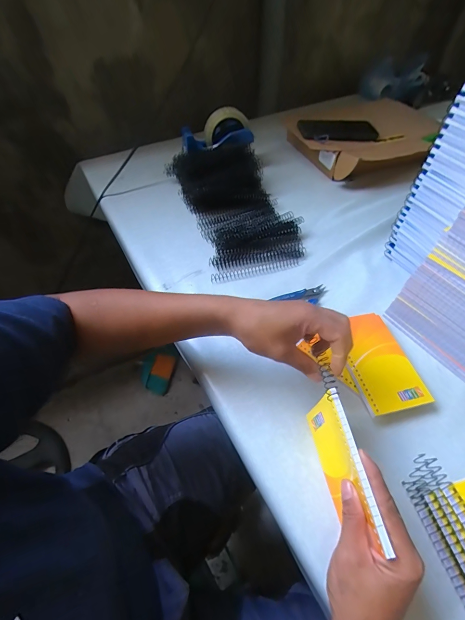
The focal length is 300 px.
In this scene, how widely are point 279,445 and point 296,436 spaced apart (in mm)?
22

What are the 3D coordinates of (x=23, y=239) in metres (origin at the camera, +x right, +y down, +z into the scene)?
(-0.587, -0.197, 0.829)

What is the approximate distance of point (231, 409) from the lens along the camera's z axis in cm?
35.9

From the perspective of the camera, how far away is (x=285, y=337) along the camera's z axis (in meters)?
0.287

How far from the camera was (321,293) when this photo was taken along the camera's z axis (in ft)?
1.531

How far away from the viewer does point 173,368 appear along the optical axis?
4.057 ft

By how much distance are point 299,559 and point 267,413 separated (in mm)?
136

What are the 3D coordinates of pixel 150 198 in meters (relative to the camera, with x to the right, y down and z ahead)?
(-0.175, -0.240, 0.633)

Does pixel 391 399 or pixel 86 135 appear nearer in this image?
pixel 391 399

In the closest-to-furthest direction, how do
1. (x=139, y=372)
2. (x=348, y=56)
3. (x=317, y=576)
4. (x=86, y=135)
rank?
(x=317, y=576)
(x=86, y=135)
(x=348, y=56)
(x=139, y=372)

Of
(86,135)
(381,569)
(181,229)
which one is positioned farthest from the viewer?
(86,135)

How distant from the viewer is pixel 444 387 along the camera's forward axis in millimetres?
373

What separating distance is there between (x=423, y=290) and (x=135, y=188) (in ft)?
1.890

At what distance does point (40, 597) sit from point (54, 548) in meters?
0.026

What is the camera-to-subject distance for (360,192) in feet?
2.093

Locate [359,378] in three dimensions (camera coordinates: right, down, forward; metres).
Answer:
(0.157, 0.085, 0.364)

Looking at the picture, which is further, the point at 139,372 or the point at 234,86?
the point at 139,372

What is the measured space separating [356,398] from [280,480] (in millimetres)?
135

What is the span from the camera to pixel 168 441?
1.523ft

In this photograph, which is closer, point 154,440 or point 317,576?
point 317,576

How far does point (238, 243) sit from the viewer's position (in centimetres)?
52.2

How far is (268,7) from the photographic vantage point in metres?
0.746

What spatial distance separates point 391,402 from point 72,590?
0.341 metres
